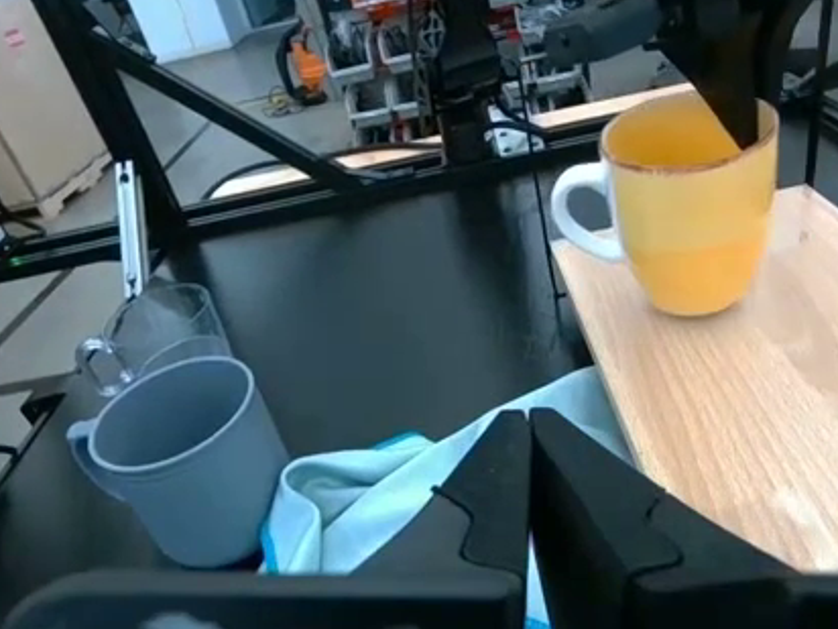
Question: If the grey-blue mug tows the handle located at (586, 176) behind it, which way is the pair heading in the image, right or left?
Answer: Left

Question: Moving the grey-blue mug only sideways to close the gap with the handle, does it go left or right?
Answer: Right

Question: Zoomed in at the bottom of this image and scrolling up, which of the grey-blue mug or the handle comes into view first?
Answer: The grey-blue mug

